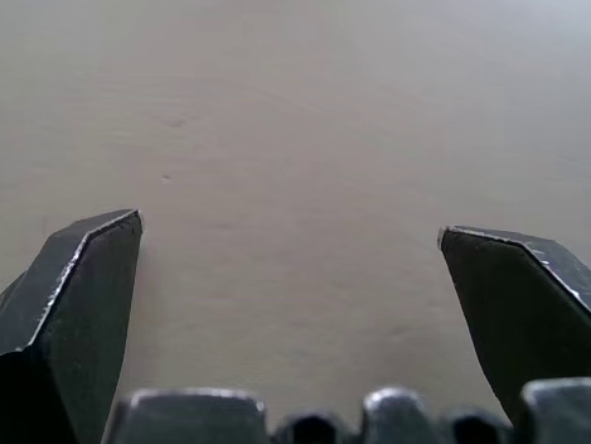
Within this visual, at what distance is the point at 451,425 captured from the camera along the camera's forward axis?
0.060 metres

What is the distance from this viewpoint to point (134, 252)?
88 millimetres

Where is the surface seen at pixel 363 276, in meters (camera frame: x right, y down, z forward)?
(0.015, 0.013, 0.117)

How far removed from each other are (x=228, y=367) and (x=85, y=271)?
0.138 ft

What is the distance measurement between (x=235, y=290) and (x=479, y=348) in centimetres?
5.0

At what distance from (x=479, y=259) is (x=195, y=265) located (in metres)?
0.059

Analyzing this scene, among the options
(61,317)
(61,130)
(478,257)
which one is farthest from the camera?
(61,130)

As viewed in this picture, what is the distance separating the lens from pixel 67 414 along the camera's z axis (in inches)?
2.34

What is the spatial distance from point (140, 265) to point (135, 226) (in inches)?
0.80

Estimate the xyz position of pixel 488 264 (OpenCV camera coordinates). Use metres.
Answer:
(0.032, 0.007, 0.086)

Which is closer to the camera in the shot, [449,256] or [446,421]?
[446,421]

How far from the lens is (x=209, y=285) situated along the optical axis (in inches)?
4.30

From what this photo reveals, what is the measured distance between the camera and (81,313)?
0.066 m

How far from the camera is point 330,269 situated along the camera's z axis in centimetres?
11.7

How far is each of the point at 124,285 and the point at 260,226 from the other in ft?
0.139

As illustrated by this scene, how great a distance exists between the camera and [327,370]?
0.103 metres

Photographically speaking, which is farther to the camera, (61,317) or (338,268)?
(338,268)

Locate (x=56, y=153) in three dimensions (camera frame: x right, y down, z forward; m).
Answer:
(-0.061, -0.018, 0.122)

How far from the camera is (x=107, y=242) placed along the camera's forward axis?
0.079m

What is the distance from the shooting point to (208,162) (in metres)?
0.129

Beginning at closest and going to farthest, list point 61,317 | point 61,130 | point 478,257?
1. point 61,317
2. point 478,257
3. point 61,130

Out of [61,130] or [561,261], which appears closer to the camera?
[561,261]

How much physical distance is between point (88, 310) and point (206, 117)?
3.18 inches
